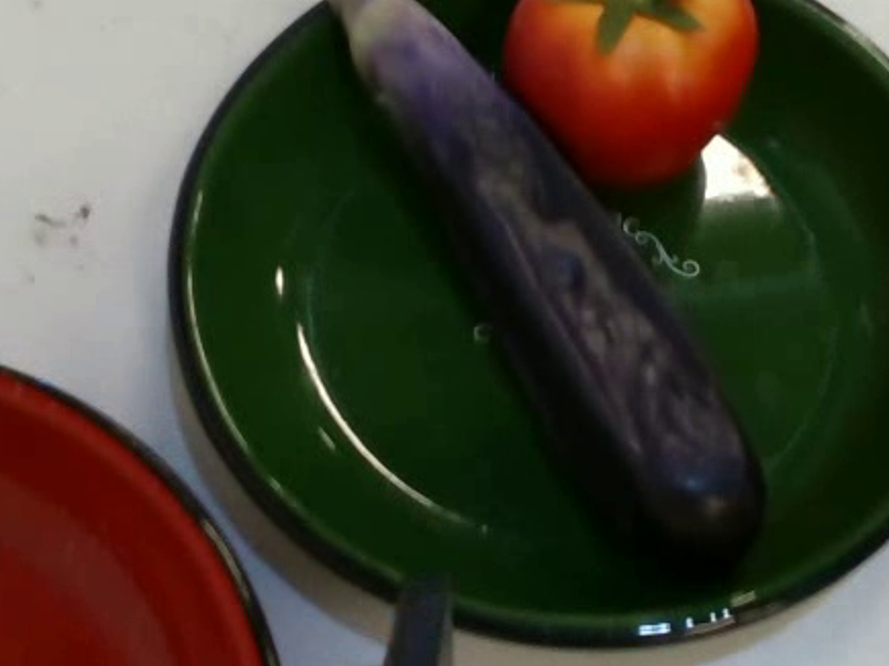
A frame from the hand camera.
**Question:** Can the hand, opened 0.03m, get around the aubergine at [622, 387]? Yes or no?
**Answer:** no

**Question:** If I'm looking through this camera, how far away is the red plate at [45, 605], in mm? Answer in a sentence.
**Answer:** The distance from the camera to the red plate at [45, 605] is 322mm.

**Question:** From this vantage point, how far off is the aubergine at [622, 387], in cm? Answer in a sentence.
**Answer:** In this image, the depth of the aubergine at [622, 387] is roughly 31.3cm.

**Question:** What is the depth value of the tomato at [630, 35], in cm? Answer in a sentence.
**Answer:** The distance between the lens and the tomato at [630, 35] is 33.7cm.

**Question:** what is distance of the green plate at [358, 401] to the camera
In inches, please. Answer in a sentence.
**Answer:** The z-distance from the camera to the green plate at [358, 401] is 13.8in.

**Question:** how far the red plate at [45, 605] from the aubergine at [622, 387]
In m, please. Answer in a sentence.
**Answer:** Going straight from the red plate at [45, 605] to the aubergine at [622, 387] covers 0.159m.

